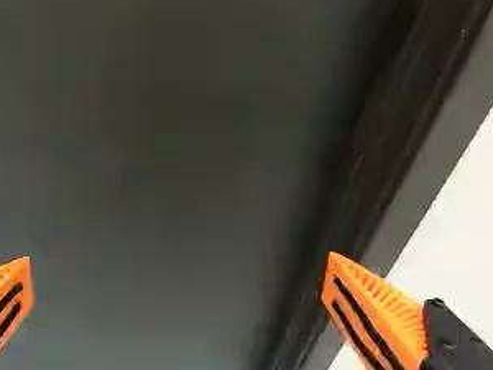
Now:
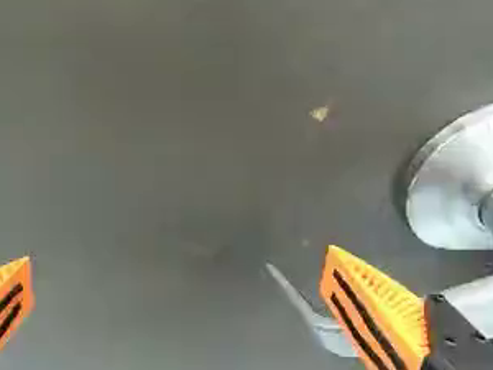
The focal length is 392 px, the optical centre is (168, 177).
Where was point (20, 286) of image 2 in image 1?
on the gripper
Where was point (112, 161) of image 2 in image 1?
out of view
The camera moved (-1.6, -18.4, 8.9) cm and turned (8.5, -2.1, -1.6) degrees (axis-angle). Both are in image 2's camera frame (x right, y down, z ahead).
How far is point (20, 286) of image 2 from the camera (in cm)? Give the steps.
Match in image 1: it moves with the camera, so can't triangulate
Depth by eye: about 17.3 cm
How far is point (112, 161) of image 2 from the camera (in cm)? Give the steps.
Match in image 1: out of view, so can't triangulate
Depth by eye: about 21.4 cm
